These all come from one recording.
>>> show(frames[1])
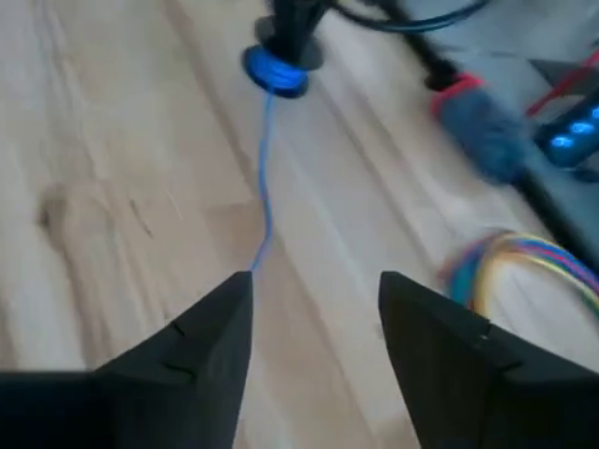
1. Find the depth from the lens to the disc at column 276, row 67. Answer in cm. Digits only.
34.3
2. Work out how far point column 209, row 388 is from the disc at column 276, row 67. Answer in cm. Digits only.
32.5
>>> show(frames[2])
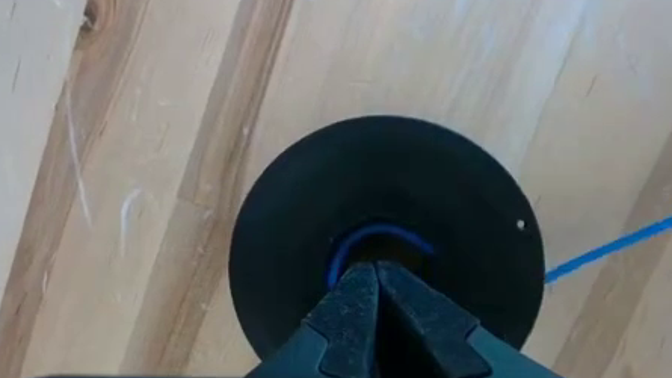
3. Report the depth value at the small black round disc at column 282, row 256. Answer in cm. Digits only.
13.3
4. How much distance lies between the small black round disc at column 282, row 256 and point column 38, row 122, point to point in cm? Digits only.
8.1
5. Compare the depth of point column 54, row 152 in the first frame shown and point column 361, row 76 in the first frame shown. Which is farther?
point column 361, row 76 in the first frame shown
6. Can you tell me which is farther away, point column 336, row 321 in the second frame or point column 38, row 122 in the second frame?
point column 38, row 122 in the second frame
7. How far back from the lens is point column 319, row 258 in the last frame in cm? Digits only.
13.2
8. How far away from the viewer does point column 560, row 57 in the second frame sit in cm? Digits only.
13.1
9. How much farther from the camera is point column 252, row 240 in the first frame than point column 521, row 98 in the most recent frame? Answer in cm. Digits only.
13.4
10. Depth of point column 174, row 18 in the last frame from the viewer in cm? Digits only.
13.6
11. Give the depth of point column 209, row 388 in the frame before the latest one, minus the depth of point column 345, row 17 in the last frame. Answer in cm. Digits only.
-7.3
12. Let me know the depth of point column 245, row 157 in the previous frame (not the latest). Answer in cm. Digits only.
30.2
